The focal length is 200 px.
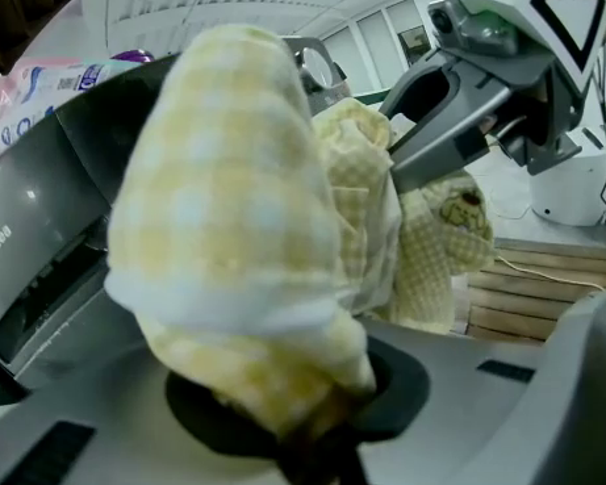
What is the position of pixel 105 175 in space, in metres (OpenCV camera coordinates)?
(-0.139, -0.042, 0.096)

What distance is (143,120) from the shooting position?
0.104 metres

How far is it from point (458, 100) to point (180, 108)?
0.132m

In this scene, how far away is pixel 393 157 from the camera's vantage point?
0.356 feet

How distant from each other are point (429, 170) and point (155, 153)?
12.8 cm

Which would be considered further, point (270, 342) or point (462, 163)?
point (462, 163)

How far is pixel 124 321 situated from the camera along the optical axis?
0.401 feet

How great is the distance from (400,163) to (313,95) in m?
0.198

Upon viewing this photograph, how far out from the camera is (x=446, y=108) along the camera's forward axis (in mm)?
81

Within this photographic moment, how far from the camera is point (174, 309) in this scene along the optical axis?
0.152 ft

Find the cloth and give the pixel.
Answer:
(250, 266)

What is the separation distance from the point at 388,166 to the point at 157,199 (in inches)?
4.66

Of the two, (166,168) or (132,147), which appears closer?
(166,168)

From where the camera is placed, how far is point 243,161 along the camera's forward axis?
0.051 meters

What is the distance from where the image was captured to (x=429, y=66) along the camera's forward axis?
0.311ft

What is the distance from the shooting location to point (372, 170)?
0.109m

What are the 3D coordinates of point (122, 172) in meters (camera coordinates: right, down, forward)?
(-0.129, -0.046, 0.104)

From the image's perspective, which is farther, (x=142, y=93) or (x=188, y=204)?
(x=142, y=93)
